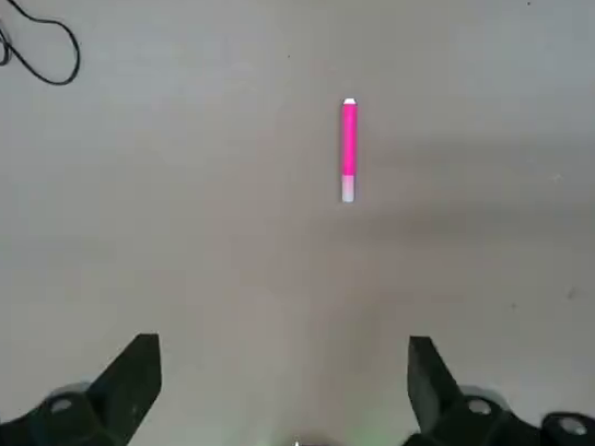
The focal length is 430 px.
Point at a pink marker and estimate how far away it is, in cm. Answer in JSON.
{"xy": [349, 112], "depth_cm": 53.5}
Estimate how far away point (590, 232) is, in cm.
58.3
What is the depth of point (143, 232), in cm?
58.4
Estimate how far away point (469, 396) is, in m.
0.097
